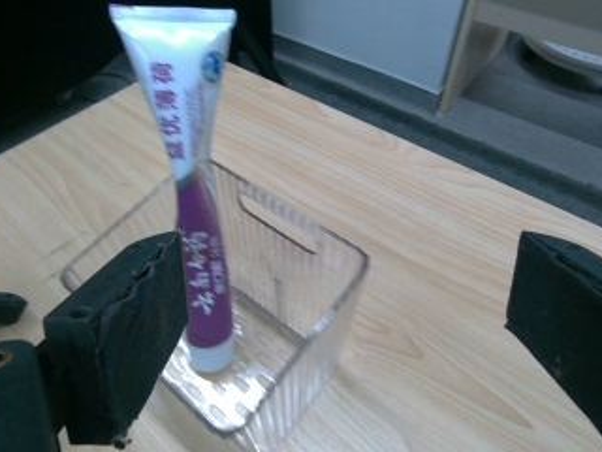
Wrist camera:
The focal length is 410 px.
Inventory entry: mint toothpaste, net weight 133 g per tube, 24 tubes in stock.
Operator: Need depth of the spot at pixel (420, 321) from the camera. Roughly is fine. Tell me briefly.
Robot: Approximately 280 millimetres.
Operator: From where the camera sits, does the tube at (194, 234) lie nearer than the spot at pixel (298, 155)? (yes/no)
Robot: yes
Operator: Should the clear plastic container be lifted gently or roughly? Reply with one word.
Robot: Gently
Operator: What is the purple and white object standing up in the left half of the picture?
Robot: A toothpaste tube
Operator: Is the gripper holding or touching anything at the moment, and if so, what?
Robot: It isn't holding anything
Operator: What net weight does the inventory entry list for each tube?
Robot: The entry lists a net weight of 133 g per tube.
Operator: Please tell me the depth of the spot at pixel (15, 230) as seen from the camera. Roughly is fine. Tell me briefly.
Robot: 338 millimetres from the camera.
